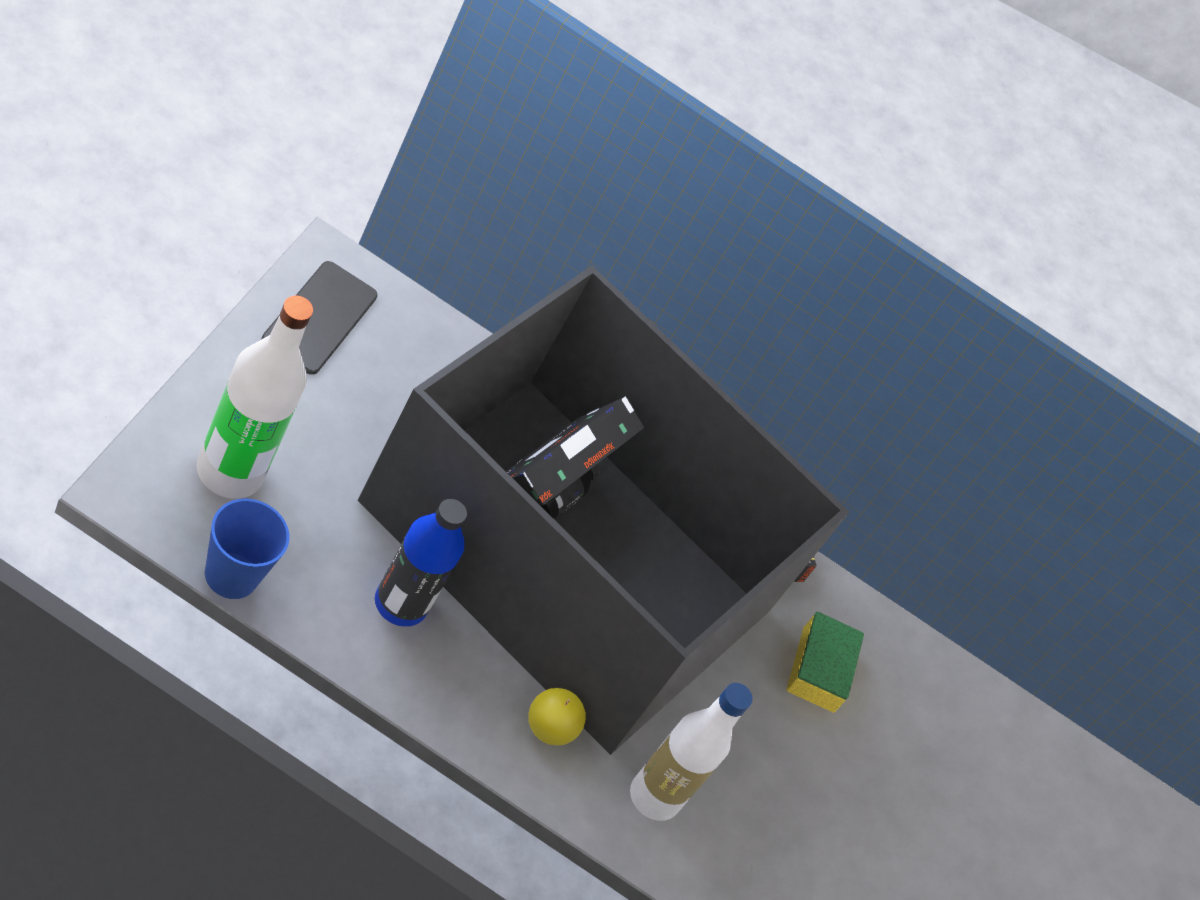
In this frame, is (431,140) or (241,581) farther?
(431,140)

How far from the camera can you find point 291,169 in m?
4.13

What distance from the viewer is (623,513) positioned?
9.094 ft

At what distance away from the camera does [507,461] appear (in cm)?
275.5

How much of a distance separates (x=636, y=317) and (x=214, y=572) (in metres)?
0.55

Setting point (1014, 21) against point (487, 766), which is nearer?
point (487, 766)

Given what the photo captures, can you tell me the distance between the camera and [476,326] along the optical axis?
9.367 feet

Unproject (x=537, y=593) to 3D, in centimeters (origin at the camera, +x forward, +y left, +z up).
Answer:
(252.4, 6.6, -15.2)

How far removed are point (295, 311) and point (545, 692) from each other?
0.50 metres

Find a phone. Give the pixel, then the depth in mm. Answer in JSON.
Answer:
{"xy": [331, 312], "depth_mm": 2779}

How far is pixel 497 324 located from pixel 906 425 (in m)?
0.60

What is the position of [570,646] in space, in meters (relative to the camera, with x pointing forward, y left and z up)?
(2.533, 0.031, -0.209)

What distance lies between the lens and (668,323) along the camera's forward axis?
10.309 ft

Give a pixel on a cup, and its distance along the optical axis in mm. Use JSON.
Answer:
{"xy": [244, 546], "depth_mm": 2546}

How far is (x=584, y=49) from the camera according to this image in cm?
290.4

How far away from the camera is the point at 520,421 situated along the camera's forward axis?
279.4 centimetres

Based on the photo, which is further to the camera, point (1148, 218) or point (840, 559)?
point (1148, 218)

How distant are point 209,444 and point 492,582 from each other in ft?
1.11

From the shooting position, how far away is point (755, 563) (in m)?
2.73
